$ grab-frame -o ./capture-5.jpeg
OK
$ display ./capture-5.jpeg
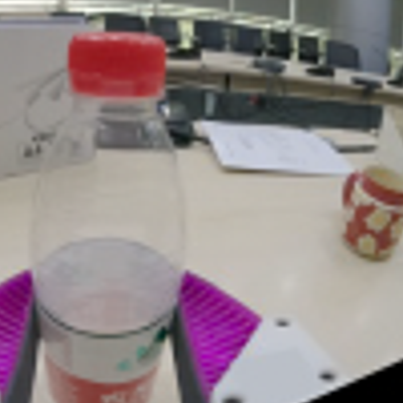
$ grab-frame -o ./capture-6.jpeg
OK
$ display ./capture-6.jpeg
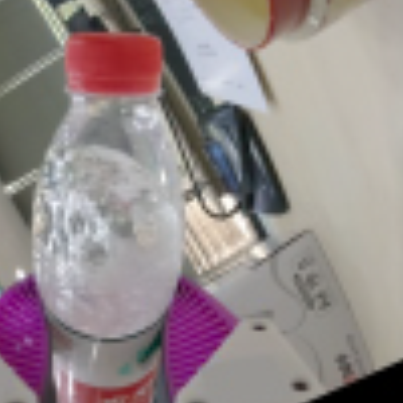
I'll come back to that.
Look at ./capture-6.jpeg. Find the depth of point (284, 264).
It's about 50.6 cm away.
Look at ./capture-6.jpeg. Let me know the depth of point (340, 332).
That's 49.3 cm.
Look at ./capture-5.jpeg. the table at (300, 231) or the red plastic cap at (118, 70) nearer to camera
The red plastic cap, I think.
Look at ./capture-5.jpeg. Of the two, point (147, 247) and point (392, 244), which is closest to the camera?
Should be point (147, 247).
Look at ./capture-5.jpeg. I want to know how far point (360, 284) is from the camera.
Close to 36.1 cm.
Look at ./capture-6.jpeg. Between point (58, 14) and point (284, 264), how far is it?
Looks like 504.4 cm.
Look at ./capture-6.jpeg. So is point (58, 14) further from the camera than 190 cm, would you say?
Yes
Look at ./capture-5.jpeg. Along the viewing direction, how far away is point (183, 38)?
It's 482.5 cm away.
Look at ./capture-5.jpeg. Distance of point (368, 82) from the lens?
Depth: 203.4 cm.
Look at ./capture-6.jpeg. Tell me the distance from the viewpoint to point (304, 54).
Estimated at 26.1 cm.
